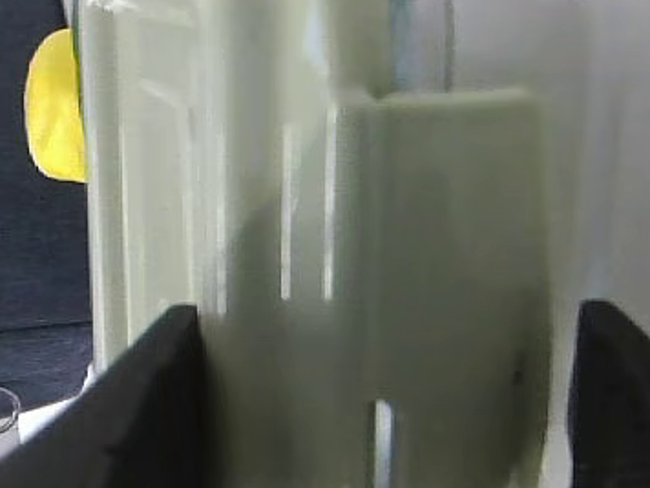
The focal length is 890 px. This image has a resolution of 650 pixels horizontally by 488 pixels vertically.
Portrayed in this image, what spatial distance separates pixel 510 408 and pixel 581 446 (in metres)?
0.02

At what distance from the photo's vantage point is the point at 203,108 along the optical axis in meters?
0.10

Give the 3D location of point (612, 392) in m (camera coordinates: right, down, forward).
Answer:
(0.031, 0.016, 0.097)

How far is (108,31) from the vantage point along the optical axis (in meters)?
0.14

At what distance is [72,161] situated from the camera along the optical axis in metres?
0.34

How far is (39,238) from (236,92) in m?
0.35

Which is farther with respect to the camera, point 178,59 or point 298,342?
point 178,59

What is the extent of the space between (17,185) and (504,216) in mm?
377

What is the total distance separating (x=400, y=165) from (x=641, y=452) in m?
0.04

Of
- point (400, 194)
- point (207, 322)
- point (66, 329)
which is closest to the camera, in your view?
point (400, 194)

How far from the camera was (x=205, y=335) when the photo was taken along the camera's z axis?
0.11 meters

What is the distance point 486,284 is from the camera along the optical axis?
8.6 cm

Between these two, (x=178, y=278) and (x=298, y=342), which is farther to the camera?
(x=178, y=278)

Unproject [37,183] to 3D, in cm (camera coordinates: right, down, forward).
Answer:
(-13.3, -2.9, 42.9)

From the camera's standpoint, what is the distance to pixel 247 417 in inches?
3.96

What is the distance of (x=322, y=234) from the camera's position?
84 mm

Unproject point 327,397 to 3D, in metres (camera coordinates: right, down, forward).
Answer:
(0.000, 0.015, 0.089)

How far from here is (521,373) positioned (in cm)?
9.2

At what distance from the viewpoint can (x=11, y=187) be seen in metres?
0.42

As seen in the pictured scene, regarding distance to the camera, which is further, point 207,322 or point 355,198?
point 207,322

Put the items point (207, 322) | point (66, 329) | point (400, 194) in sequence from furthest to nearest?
point (66, 329) → point (207, 322) → point (400, 194)

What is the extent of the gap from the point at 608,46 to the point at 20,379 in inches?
14.86
